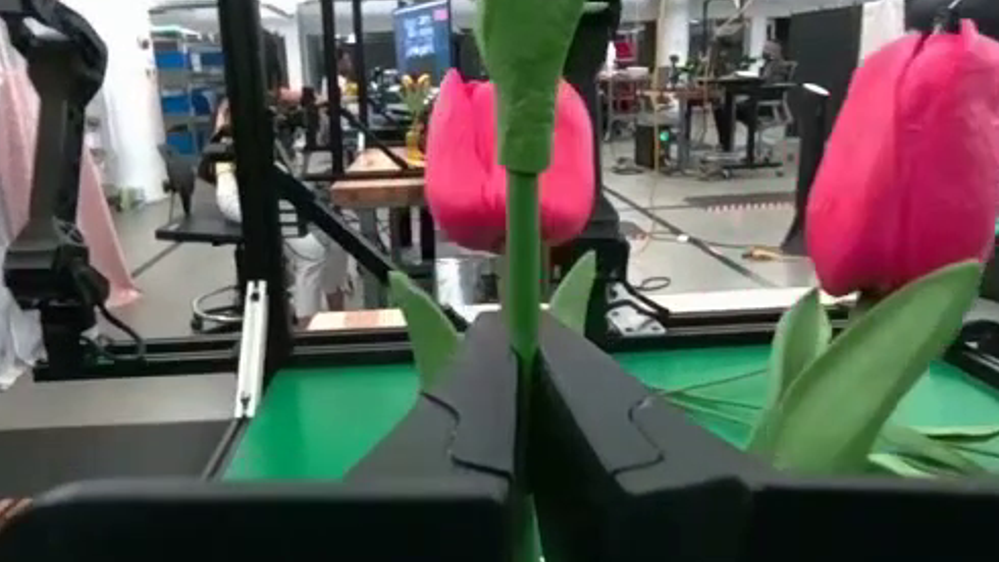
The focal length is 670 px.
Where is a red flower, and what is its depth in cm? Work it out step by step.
Pixel: (914, 176)
Opposite edges: (911, 35), (911, 282)
Size in pixels = 282 - 35 = 247 px
Actual size ~ 3.9 cm
Distance from the camera = focal length * actual size / size in pixels = 670 * 3.9 / 247 = 10.6 cm
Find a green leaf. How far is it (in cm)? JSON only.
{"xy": [433, 336], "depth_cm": 14.3}
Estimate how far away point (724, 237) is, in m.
4.10
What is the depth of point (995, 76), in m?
0.10
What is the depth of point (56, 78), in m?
0.73
